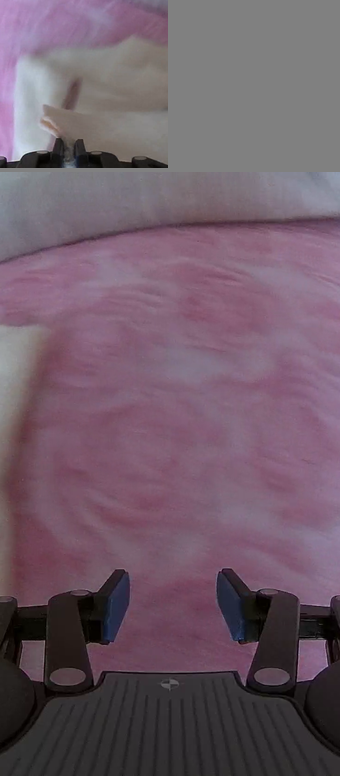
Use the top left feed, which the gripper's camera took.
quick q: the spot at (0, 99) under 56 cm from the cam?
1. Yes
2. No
1. Yes
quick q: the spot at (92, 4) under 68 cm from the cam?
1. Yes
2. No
1. Yes
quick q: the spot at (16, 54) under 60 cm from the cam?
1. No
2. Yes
2. Yes
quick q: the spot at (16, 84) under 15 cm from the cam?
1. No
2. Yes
1. No
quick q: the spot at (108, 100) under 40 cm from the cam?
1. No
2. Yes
2. Yes
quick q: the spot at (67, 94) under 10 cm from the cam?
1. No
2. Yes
1. No
